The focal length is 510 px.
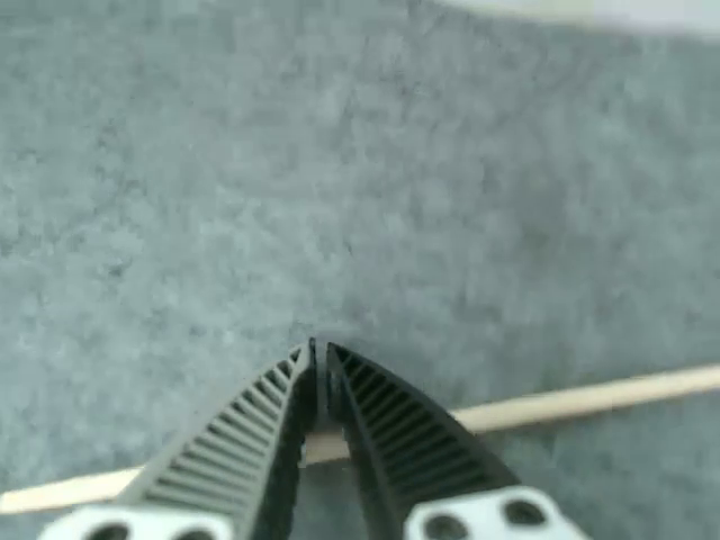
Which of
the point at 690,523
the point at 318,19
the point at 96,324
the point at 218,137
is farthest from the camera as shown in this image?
the point at 318,19

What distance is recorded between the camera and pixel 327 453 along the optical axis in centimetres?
11.9

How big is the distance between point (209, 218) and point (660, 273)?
0.436ft

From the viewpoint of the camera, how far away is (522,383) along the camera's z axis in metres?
0.132

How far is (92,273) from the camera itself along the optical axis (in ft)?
0.477

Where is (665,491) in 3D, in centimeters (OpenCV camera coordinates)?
(7.3, 5.3, 12.1)

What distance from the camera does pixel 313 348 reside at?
12.8 centimetres

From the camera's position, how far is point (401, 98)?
0.174 m

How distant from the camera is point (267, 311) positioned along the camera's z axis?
140 mm

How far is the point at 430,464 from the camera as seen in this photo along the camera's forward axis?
0.088 meters

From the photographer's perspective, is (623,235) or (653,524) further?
(623,235)

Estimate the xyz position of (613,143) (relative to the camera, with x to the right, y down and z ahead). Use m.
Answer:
(0.083, -0.041, 0.166)

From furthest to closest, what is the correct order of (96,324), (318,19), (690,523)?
(318,19) > (96,324) > (690,523)

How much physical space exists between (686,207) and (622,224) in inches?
0.87

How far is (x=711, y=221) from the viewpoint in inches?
6.09

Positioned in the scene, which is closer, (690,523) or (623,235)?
(690,523)

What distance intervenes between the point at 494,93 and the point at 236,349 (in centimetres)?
12.0

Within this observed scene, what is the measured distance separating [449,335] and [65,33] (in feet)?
0.576

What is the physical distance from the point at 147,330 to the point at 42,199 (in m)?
0.058

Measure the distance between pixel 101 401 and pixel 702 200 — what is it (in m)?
0.183

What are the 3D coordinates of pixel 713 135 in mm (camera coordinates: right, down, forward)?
(118, -45, 168)

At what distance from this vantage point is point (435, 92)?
0.574 ft

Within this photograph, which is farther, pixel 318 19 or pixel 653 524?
pixel 318 19
